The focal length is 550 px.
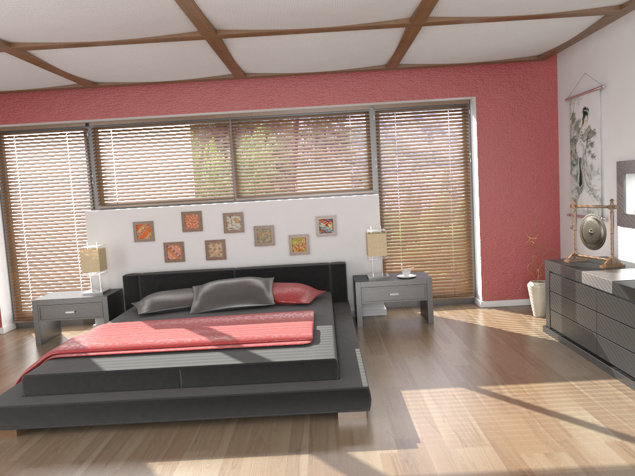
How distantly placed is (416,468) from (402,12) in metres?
2.68

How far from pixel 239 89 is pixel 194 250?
165cm

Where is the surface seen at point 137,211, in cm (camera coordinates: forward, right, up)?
(541, -177, 26)

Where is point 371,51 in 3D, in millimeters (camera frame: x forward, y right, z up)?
(4346, 429, 1473)

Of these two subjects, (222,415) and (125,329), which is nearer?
(222,415)

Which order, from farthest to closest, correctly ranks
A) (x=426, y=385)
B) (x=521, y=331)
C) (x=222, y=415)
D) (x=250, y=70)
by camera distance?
(x=250, y=70), (x=521, y=331), (x=426, y=385), (x=222, y=415)

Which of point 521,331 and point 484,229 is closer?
point 521,331

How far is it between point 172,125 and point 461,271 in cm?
335

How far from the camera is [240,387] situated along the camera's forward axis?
3154 mm

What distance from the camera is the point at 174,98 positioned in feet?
17.7

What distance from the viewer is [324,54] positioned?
4.25 m

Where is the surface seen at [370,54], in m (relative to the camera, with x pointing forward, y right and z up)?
(4.42, 0.43, 1.48)

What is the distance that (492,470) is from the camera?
2.45 m

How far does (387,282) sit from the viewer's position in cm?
501

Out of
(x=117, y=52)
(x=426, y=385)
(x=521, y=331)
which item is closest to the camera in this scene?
(x=426, y=385)

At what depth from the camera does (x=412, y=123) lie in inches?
220

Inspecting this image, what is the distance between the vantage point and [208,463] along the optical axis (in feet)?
8.73

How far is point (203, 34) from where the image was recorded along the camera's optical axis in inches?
144

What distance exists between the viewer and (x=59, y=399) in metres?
3.12

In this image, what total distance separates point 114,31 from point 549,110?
4050mm

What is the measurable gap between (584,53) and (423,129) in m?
1.57

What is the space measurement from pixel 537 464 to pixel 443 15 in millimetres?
2747
